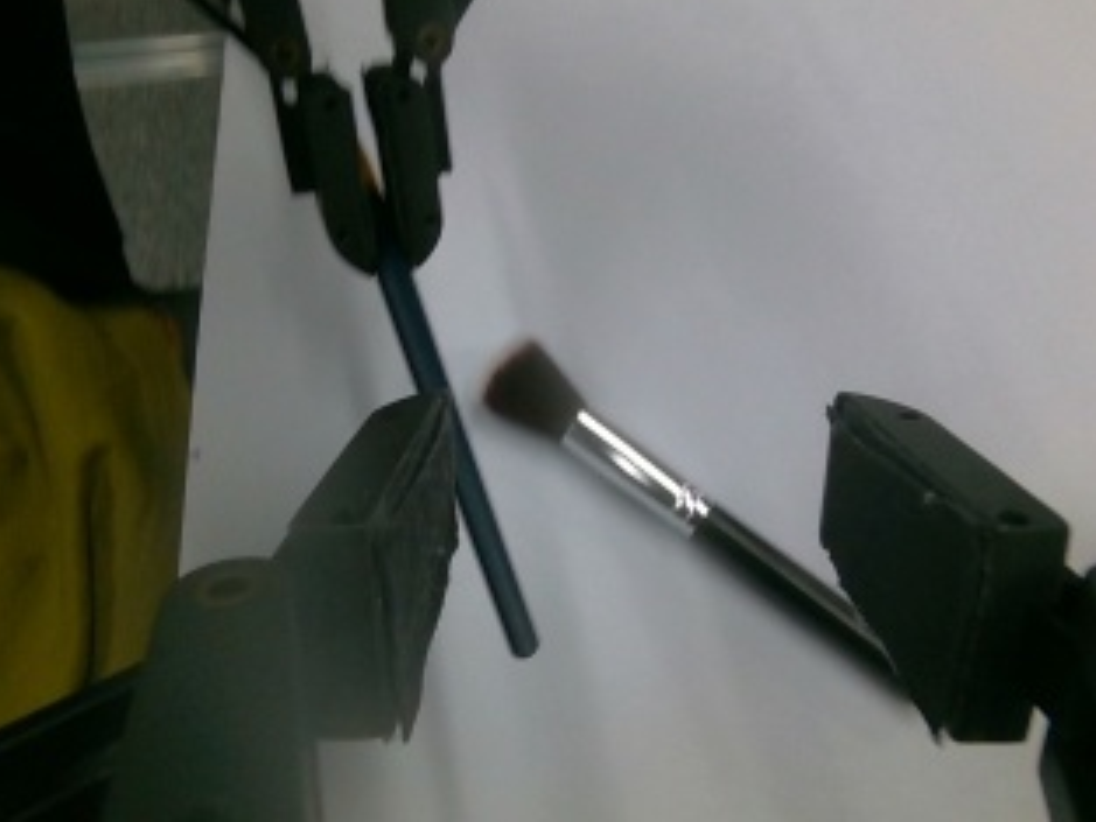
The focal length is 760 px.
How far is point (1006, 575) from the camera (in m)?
0.068
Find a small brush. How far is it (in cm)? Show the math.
Position in the image: (530, 393)
Edge pixels: (499, 364), (820, 629)
Size in pixels = √((820 - 499)² + (629 - 364)²) = 416 px
Actual size ≈ 11.3 cm
Depth = focal length · actual size / size in pixels = 760 · 11.3 / 416 = 20.6 cm
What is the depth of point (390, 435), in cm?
9.0
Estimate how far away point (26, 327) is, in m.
0.294
